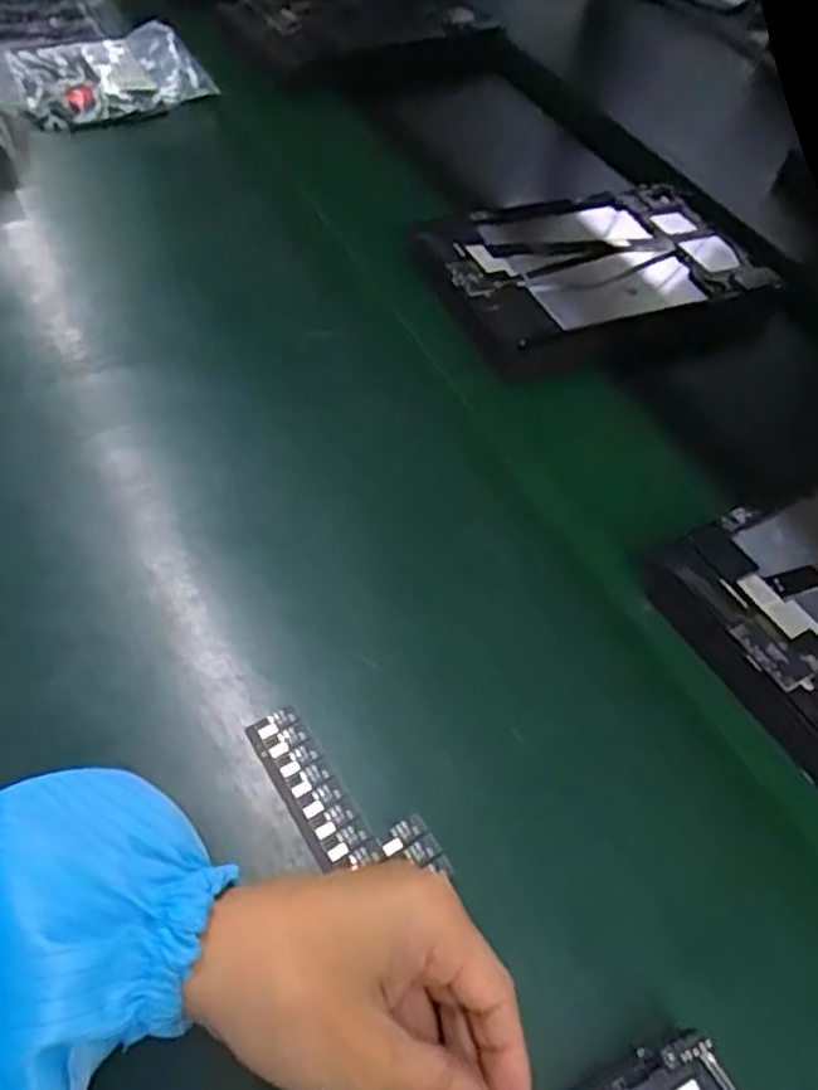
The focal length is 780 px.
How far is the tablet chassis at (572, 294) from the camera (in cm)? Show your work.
Edges: (458, 322), (770, 268)
True span ≈ 22.5 cm
Apparent span = √((770 − 458)² + (322 − 268)²) = 317 px
Depth = focal length × true span / apparent span = 780 × 22.5 / 317 = 55.4 cm
